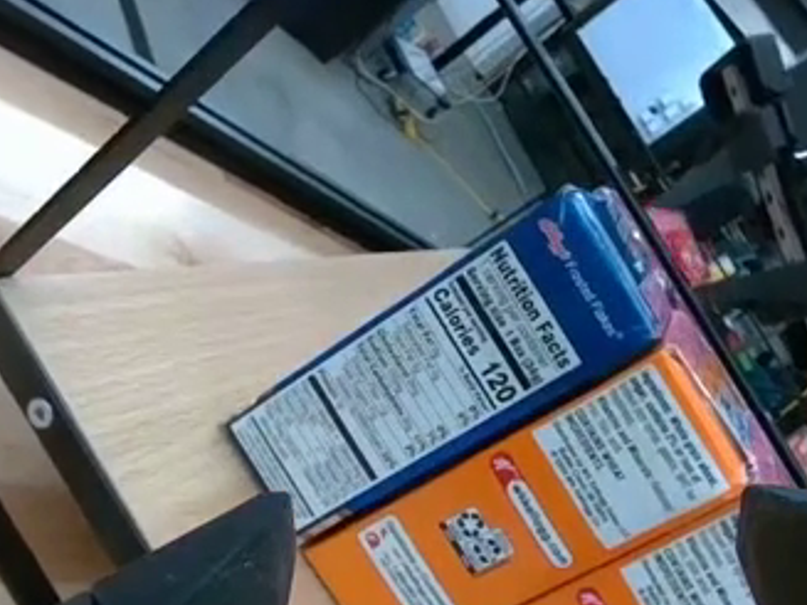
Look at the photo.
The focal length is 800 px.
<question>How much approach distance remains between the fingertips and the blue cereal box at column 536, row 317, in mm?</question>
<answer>88 millimeters</answer>
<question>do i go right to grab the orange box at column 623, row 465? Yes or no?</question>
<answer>yes</answer>
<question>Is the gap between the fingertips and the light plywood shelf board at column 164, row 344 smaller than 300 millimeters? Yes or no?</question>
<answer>yes</answer>
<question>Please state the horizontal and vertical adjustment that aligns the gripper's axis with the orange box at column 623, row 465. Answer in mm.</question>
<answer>right 34 millimeters and down 29 millimeters</answer>
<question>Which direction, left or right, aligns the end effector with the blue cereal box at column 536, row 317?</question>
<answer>right</answer>
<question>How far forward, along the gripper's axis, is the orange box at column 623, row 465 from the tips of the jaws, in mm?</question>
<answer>79 millimeters</answer>
